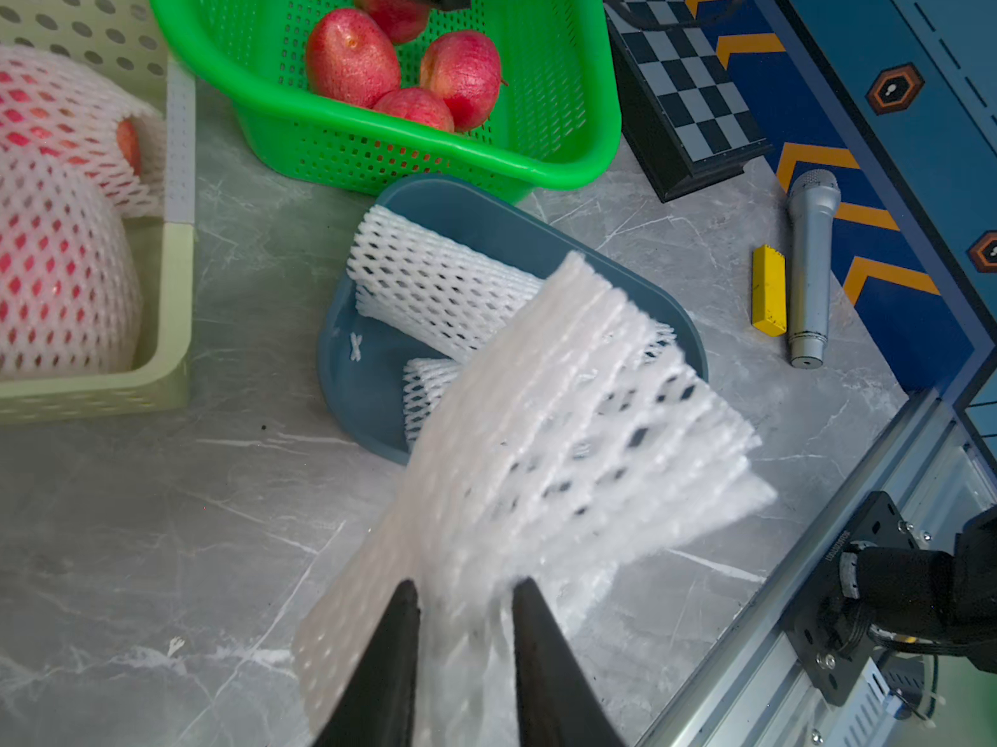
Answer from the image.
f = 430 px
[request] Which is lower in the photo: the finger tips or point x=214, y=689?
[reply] point x=214, y=689
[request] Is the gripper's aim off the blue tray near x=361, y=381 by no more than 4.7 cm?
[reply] no
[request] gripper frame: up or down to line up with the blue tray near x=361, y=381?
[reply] down
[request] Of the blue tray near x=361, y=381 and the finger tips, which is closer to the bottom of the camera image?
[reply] the finger tips
